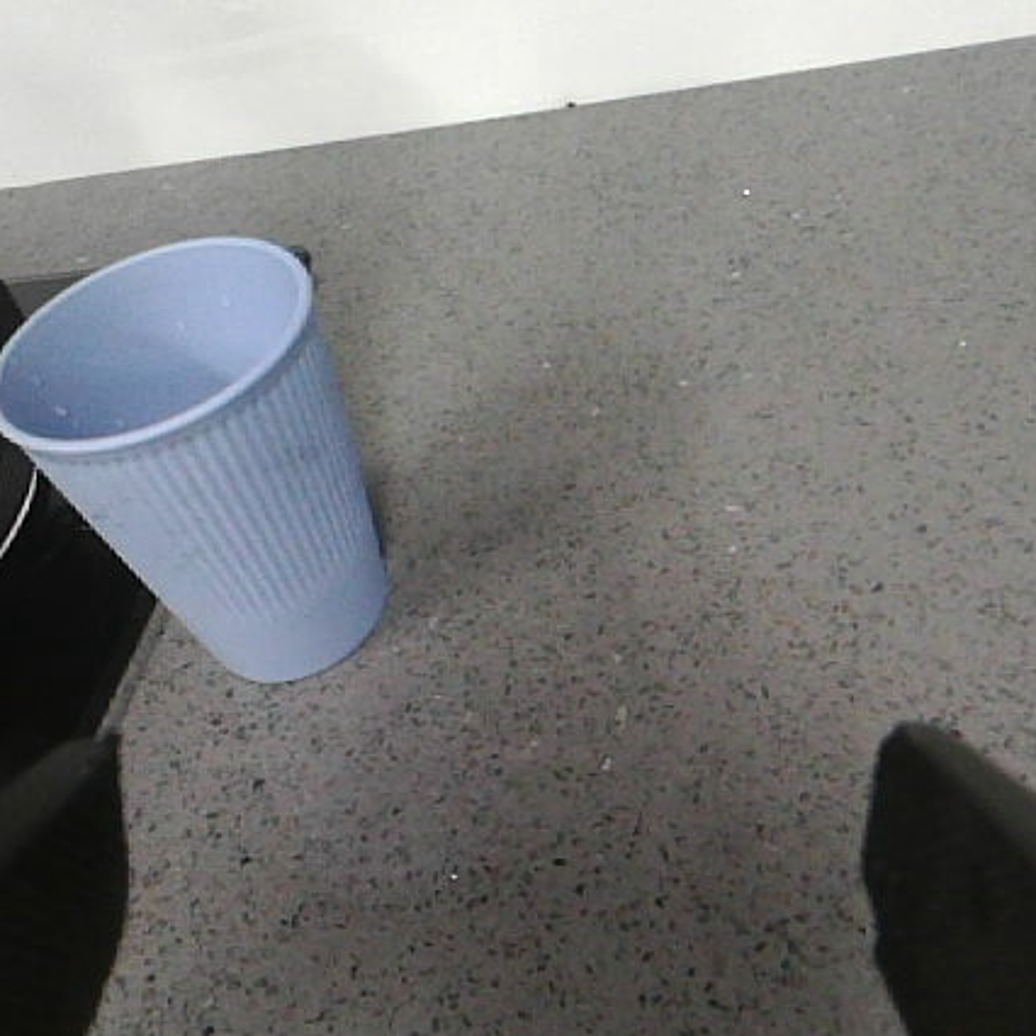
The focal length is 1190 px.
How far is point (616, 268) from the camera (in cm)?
45.3
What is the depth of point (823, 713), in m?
0.295
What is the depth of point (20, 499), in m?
0.417
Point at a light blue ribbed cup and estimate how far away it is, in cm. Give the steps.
Location: (134, 404)
Edges: (86, 280), (385, 593)
Span in pixels = sqrt((385 - 86)**2 + (593 - 280)**2) = 433 px
True span ~ 11.8 cm
Depth = focal length * true span / span in pixels = 1190 * 11.8 / 433 = 32.4 cm
